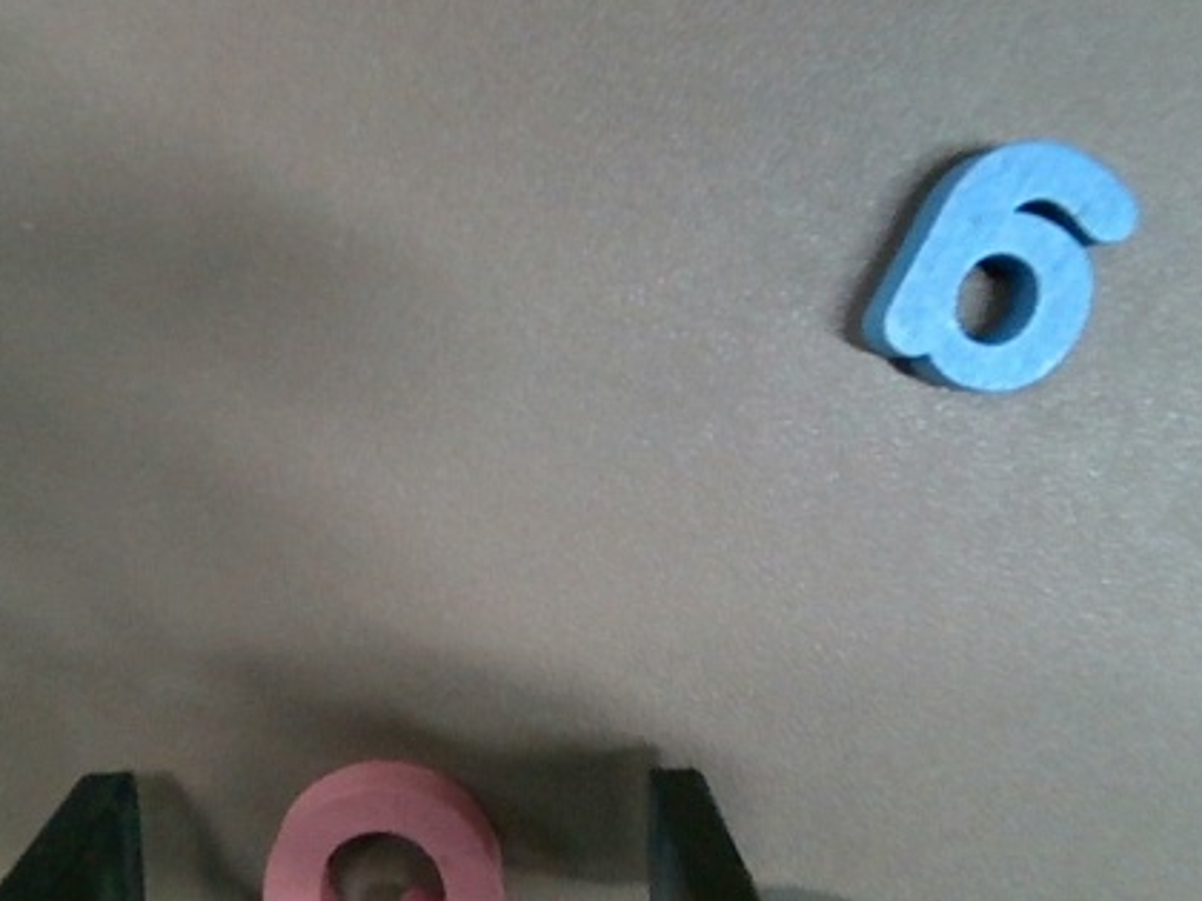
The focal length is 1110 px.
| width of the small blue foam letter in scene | 0.025 m |
